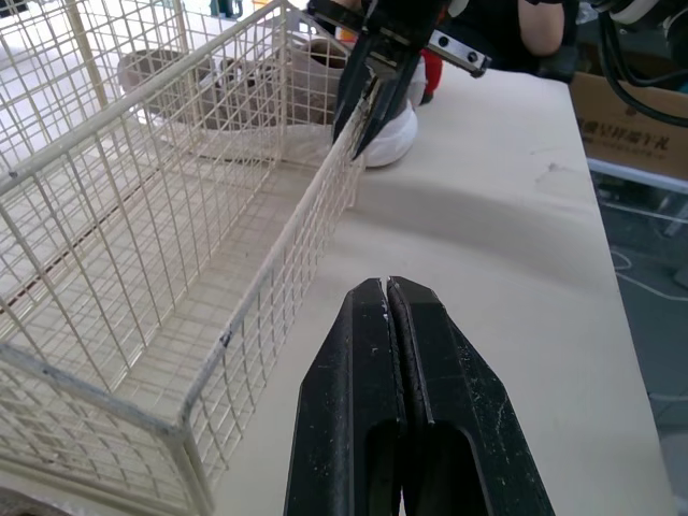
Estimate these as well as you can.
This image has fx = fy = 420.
- Determine whether point [358, 104] or point [295, 56] is closer to the camera.
- Point [358, 104]
- Depth of point [287, 85] from the viewer? Don't use digits.
- Thirty-three centimetres
- Give me the direct distance from point [287, 85] to point [34, 449]. Don't use digits.
- Twenty-eight centimetres
- Is point [34, 449] more in the foreground than point [401, 31]? (Y/N)
- Y
- At what distance from the camera does point [263, 221] appear? Don't use digits.
- Thirty-one centimetres
- Where along the depth axis is point [387, 382], counting from the camera? Don't use digits.
- Six centimetres
